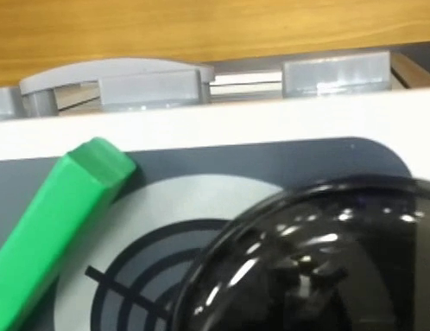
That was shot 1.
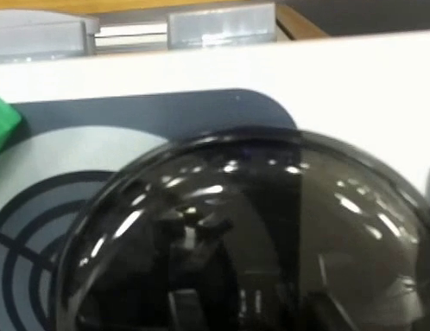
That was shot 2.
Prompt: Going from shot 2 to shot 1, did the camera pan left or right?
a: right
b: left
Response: b

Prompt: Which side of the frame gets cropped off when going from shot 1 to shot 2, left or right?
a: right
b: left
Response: b

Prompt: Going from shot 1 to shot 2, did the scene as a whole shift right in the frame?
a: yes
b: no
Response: b

